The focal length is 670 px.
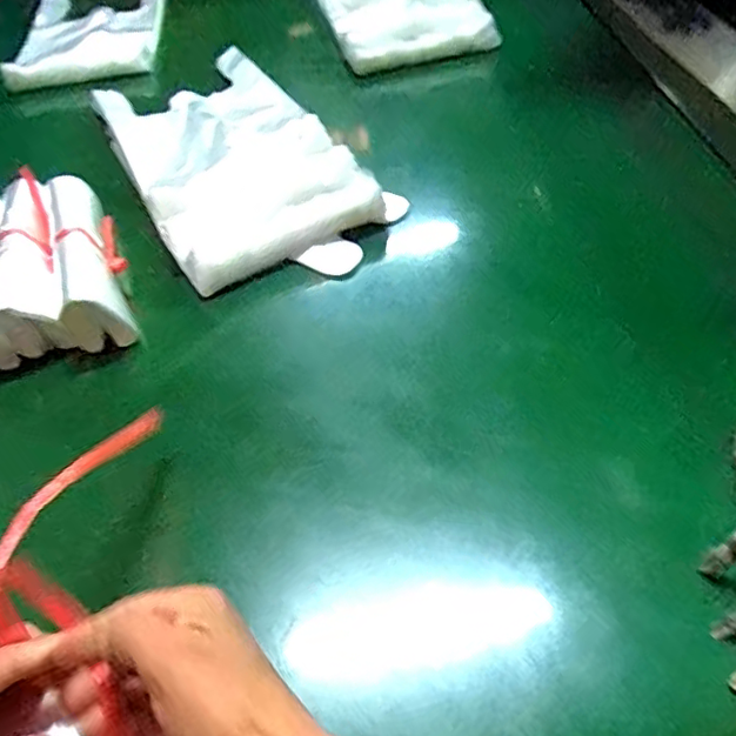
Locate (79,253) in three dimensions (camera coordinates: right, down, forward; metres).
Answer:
(-0.249, -0.099, 0.576)

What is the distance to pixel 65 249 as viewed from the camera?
0.572 m

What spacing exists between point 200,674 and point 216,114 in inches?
25.08

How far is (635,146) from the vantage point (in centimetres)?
80.4

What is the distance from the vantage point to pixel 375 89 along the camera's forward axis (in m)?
0.824

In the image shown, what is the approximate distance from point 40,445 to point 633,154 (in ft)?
2.352

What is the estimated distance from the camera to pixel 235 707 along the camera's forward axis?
0.252 meters

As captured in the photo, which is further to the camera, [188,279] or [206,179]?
[206,179]

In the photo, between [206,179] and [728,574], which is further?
[206,179]

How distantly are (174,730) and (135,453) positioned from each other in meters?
0.209

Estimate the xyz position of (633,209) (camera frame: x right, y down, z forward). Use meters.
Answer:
(0.312, -0.186, 0.784)

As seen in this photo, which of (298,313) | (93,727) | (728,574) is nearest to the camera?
(93,727)

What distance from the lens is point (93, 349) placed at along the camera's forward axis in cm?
57.9

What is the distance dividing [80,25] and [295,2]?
1.605 ft

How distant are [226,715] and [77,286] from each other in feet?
1.505

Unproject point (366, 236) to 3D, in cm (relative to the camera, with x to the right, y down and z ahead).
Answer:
(-0.2, -12.4, 63.0)

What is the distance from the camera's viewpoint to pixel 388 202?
2.056 feet

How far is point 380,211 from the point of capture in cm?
62.5

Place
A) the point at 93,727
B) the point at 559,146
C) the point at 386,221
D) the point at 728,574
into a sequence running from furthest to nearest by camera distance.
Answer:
1. the point at 559,146
2. the point at 386,221
3. the point at 728,574
4. the point at 93,727

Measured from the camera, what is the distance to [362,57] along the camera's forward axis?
821 mm

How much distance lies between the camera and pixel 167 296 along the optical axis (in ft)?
1.981

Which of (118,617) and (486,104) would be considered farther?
(486,104)

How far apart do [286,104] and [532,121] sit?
0.315 metres
